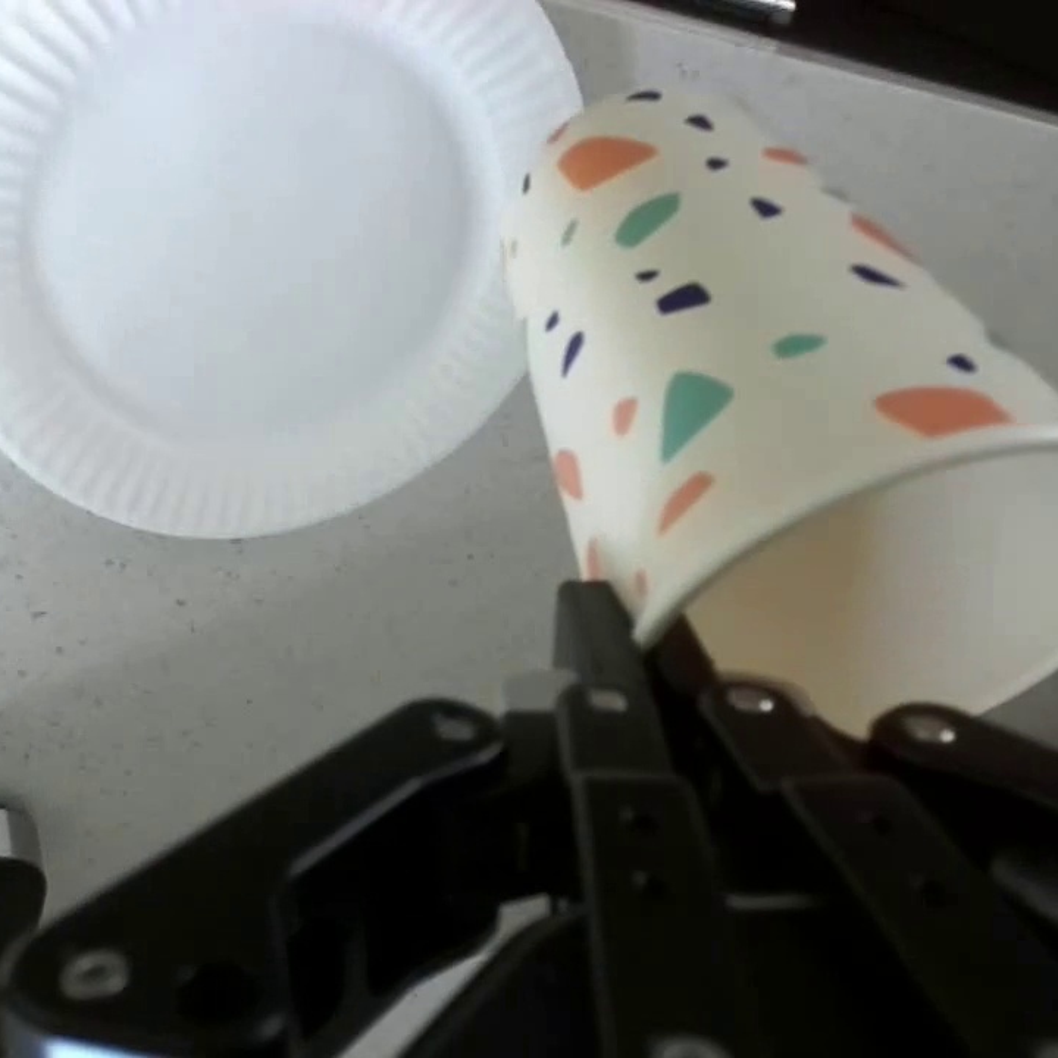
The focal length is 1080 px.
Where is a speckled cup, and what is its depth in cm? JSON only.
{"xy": [744, 353], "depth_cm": 15.4}
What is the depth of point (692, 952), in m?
0.079
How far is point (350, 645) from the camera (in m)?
0.512
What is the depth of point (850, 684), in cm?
19.4
